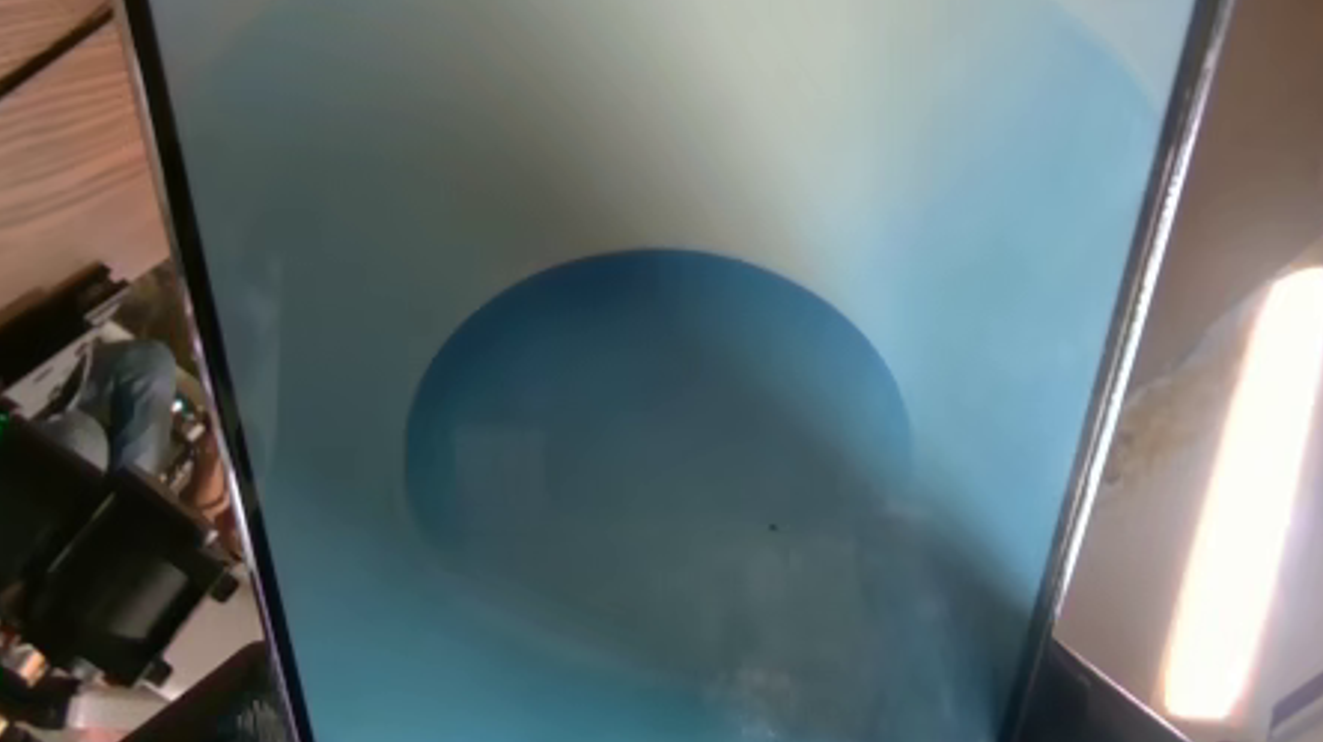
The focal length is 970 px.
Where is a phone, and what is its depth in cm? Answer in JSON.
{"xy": [668, 135], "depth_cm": 6.7}
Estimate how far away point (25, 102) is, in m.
0.335
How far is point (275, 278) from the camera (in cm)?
7.1
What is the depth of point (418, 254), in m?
0.070
